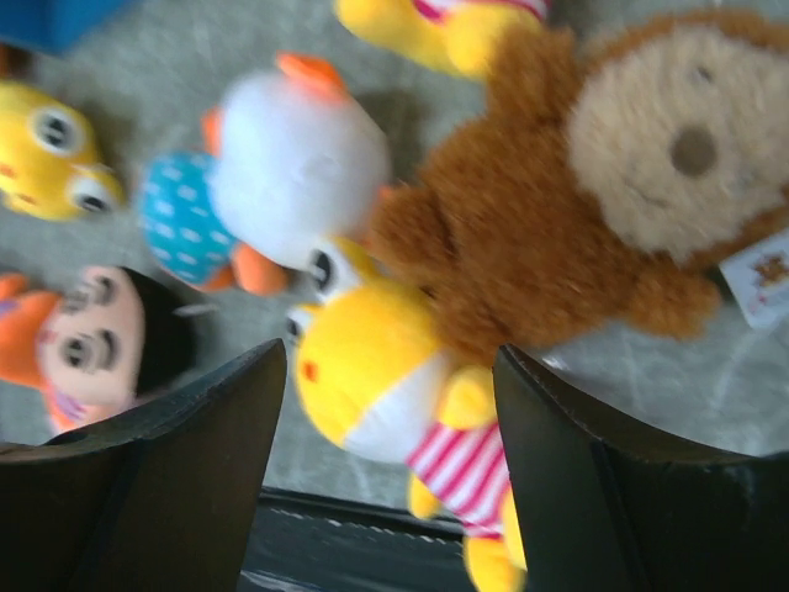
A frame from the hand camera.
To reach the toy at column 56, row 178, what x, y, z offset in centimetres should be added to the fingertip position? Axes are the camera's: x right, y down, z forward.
(-29.5, -11.8, 26.5)
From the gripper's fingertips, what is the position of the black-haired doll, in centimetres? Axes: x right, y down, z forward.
(-22.3, 2.1, 20.8)
